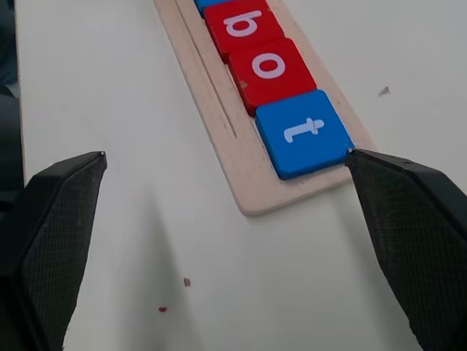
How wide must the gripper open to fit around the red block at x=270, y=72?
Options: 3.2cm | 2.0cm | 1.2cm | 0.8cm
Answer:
3.2cm
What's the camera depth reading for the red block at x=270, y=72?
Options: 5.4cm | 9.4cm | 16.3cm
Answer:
16.3cm
